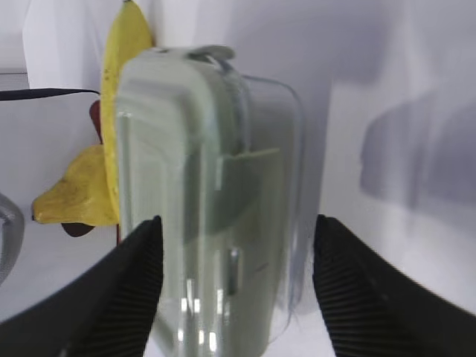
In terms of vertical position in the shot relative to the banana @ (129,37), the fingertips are further down.
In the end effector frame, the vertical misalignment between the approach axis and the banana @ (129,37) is 0.048m up.
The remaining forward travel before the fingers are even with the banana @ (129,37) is 0.173m.
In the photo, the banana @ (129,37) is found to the left of the gripper.
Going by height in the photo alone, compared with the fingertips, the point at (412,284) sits lower.
